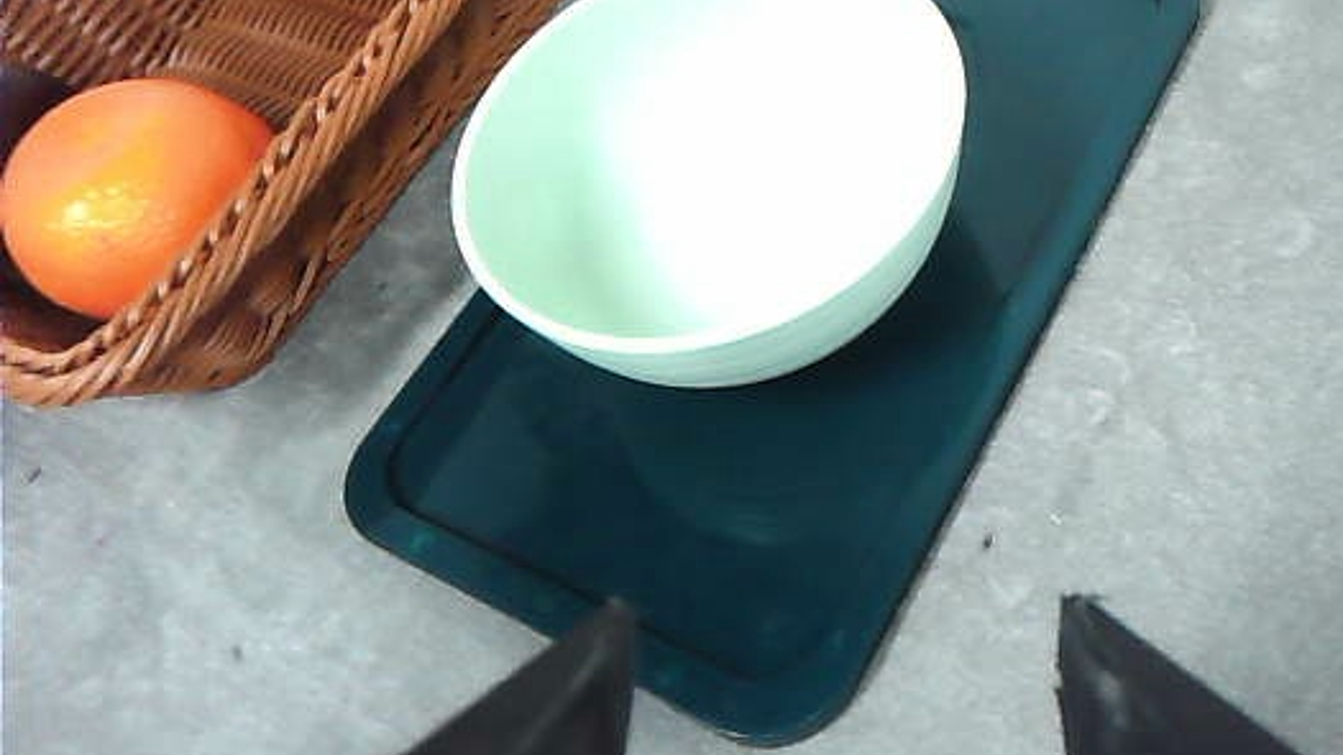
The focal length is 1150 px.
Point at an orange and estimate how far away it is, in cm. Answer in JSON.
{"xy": [129, 170], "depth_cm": 32.3}
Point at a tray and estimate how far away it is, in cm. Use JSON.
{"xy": [763, 518], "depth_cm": 29.9}
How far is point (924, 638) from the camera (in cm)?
27.8
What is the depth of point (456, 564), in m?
0.308
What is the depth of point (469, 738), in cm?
9.3
